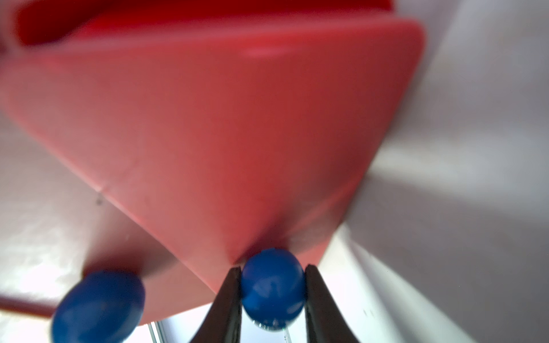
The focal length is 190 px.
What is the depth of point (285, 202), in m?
0.07
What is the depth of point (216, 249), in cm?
8.5
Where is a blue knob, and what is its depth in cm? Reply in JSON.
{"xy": [272, 289], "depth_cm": 7.2}
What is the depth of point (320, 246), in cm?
10.8
